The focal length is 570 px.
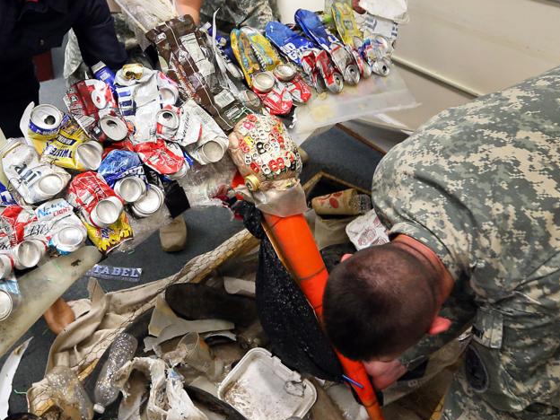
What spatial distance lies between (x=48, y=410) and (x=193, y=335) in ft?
1.41

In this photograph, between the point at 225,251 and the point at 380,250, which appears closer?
the point at 380,250

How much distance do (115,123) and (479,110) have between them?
877 mm

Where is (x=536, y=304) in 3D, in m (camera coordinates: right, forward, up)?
(0.47, 1.12, -0.17)

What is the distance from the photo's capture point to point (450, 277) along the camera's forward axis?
1132 mm

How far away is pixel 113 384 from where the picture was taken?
1494mm

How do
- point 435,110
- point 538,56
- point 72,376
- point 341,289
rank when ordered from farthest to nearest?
1. point 435,110
2. point 538,56
3. point 72,376
4. point 341,289

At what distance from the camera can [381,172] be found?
4.38 ft

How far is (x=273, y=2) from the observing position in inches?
96.3

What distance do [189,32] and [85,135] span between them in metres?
0.47

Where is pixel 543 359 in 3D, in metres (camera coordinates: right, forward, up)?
(0.50, 1.19, -0.28)

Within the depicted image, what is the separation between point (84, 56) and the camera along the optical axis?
161cm

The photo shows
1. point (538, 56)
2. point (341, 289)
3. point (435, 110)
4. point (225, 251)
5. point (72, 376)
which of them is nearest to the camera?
point (341, 289)

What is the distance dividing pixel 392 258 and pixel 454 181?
248 millimetres

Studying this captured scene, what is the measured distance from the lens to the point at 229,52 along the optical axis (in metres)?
1.78

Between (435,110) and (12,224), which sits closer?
(12,224)

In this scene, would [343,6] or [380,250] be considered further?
[343,6]

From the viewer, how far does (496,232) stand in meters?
1.14

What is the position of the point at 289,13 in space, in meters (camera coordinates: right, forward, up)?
(0.06, 3.60, 1.28)

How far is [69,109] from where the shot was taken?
1.44 metres

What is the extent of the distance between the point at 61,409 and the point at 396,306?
895mm

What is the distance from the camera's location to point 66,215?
124 cm

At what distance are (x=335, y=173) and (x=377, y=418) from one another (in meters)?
1.59
